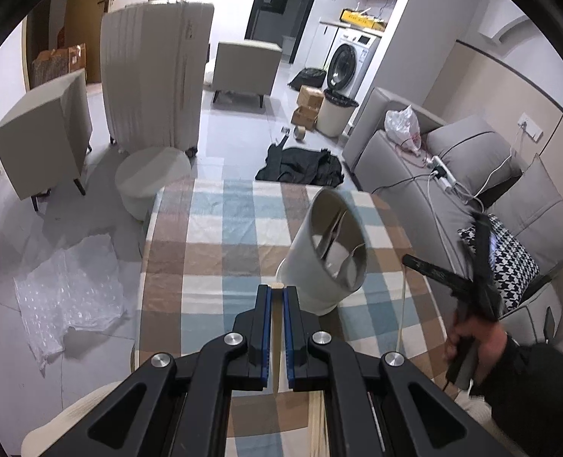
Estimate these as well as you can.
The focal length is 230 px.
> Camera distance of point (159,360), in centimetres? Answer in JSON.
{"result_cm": 5.5}
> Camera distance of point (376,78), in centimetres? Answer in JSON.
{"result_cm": 124.4}
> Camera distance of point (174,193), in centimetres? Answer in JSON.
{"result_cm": 42.6}
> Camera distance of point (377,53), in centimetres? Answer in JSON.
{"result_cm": 115.9}
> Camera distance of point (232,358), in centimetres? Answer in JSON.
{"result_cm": 6.7}
